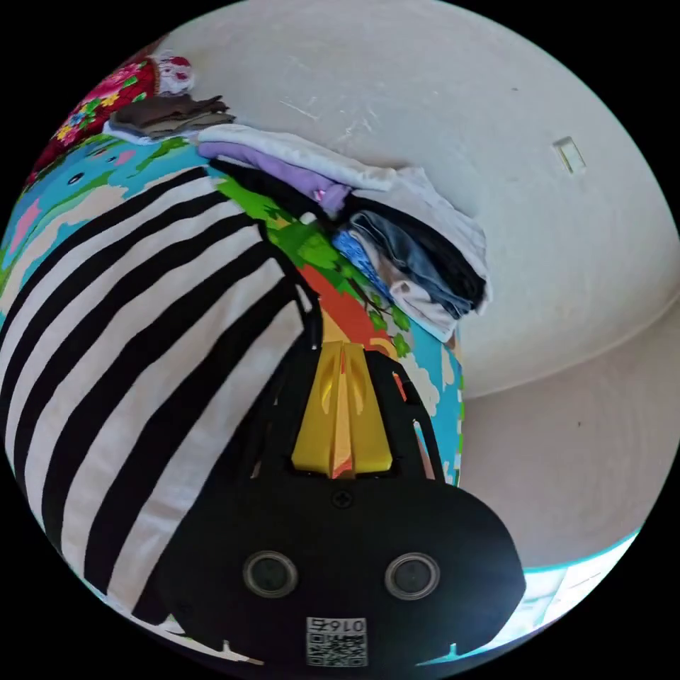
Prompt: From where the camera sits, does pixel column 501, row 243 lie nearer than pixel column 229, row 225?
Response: nope

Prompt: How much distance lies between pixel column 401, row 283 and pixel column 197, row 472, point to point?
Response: 37.8 centimeters

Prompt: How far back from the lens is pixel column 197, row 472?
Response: 11.7 centimeters

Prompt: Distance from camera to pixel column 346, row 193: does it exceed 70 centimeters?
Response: nope

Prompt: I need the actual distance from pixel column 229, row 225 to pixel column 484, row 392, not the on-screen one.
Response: 163.2 centimeters

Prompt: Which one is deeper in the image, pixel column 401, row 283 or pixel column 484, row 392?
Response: pixel column 484, row 392

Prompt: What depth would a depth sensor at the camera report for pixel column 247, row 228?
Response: 23.9 centimeters

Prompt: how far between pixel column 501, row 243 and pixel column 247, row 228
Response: 72.7 centimeters

